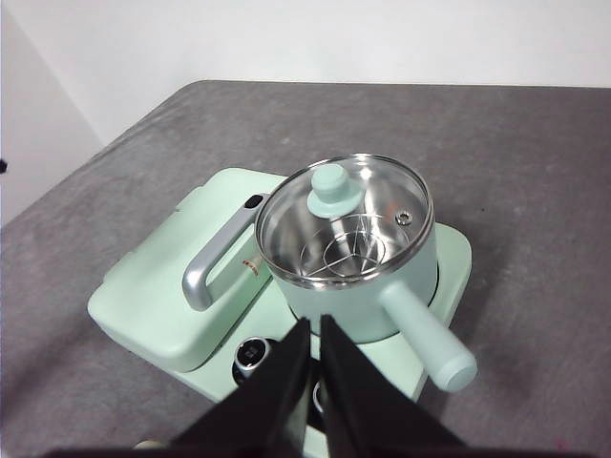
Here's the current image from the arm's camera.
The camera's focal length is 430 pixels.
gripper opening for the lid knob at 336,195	4.3 centimetres.
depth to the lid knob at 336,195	35.3 centimetres.
